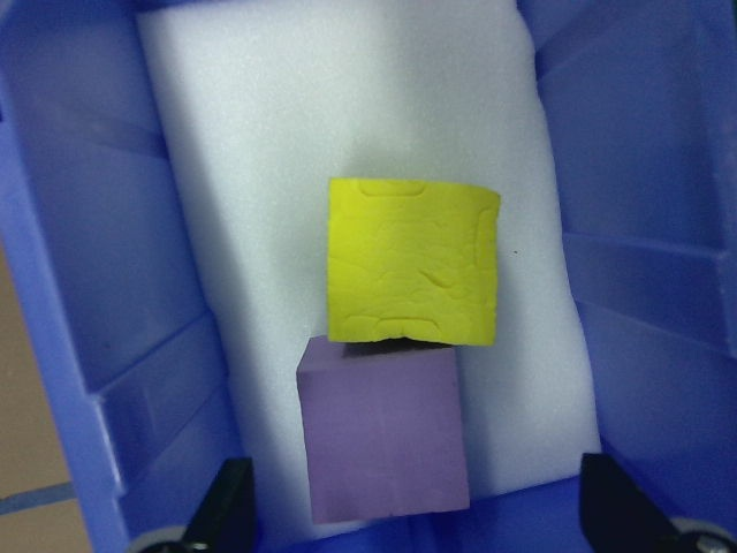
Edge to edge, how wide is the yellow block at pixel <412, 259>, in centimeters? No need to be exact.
6 cm.

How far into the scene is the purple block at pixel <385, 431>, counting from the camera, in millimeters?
191 mm.

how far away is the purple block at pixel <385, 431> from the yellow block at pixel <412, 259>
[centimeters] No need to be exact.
6 cm.

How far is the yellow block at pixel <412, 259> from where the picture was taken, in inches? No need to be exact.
7 in.

